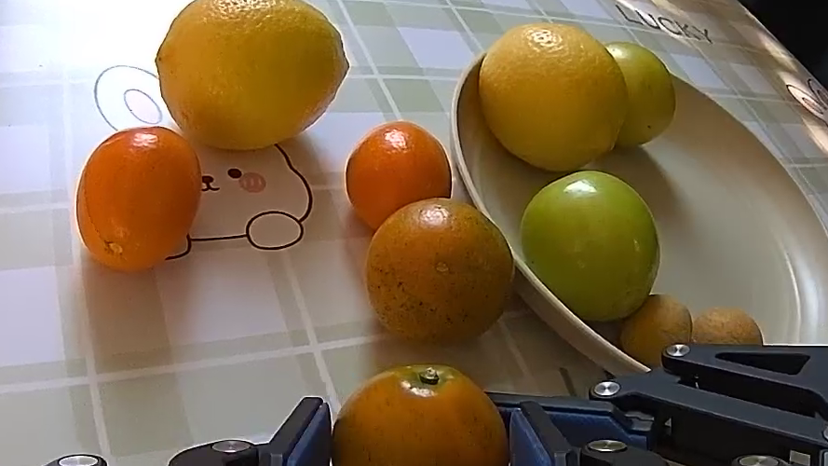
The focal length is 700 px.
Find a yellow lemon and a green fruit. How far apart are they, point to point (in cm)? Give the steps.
Yellow lemon: at (251, 65), depth: about 20.0 cm
Green fruit: at (588, 229), depth: about 20.9 cm
Difference across the image: about 11.3 cm
Depth difference = 20.9 - 20.0 = 0.9 cm
Distance = sqrt(difference across the image^2 + depth difference^2) = sqrt(11.3^2 + 0.9^2) = 11.3 cm
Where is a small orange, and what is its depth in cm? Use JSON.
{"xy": [138, 199], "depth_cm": 17.2}
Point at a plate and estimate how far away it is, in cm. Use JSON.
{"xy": [743, 238], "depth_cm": 29.9}
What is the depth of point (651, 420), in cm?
16.2
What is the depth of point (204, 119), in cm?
20.6
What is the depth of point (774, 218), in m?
0.305
